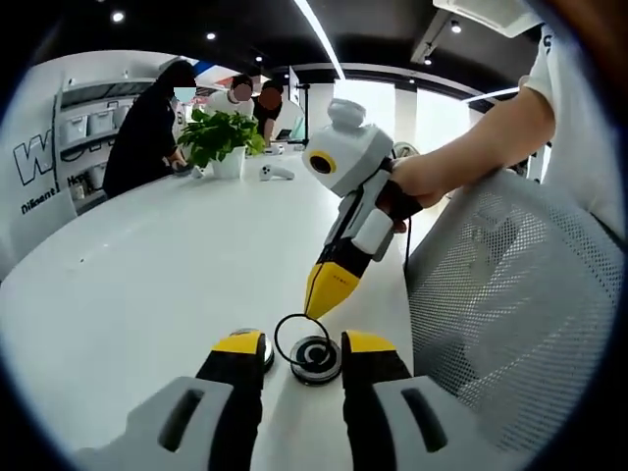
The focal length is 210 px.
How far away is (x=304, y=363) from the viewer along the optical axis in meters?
0.135

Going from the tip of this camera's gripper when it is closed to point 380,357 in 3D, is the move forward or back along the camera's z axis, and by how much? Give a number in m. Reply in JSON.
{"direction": "back", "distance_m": 0.037}

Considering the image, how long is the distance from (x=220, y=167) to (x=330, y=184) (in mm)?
687

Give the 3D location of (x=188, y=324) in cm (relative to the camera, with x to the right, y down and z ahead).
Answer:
(-12.6, 8.8, 17.6)

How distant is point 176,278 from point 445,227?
0.374 m

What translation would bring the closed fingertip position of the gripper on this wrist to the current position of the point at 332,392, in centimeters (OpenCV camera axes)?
(1.4, 6.1, 1.3)

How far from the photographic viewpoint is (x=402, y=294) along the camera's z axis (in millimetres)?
228

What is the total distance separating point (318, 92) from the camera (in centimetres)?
460.8

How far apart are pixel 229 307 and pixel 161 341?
0.087 metres

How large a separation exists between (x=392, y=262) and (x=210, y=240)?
29.8 cm

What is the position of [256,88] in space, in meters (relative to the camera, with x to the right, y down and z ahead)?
(-1.091, -3.103, 3.332)

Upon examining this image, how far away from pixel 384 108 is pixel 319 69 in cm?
197.1

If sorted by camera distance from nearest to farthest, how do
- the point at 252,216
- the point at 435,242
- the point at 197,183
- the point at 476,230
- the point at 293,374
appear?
the point at 293,374 → the point at 476,230 → the point at 435,242 → the point at 252,216 → the point at 197,183

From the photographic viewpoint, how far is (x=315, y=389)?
132 mm

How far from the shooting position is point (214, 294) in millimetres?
219

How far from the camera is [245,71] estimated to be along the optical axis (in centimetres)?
321.3

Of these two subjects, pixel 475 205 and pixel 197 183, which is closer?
pixel 475 205

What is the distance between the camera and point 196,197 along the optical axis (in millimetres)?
561

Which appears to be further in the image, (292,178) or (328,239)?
(292,178)

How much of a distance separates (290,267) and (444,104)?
6345 mm

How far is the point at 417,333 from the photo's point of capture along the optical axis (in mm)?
206

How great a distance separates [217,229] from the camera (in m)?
0.369

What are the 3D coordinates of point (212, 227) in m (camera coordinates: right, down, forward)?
(-0.192, -0.025, 0.378)

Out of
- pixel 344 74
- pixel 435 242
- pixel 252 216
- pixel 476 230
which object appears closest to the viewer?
pixel 476 230

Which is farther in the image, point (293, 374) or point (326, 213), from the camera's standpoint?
point (326, 213)

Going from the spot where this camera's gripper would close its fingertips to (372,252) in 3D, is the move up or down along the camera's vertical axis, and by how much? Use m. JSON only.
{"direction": "up", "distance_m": 0.049}

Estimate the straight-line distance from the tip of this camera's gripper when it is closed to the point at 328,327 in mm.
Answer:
80
